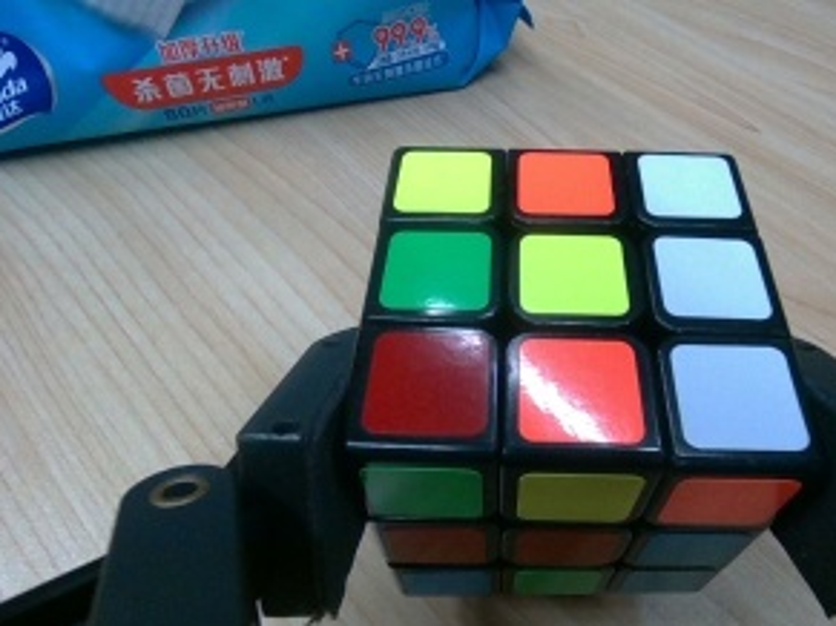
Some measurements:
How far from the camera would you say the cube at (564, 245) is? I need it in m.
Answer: 0.078 m.
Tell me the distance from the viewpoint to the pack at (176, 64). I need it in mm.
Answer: 194 mm.
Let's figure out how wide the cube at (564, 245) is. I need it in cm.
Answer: 4.9 cm.
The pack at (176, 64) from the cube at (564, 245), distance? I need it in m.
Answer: 0.175 m.
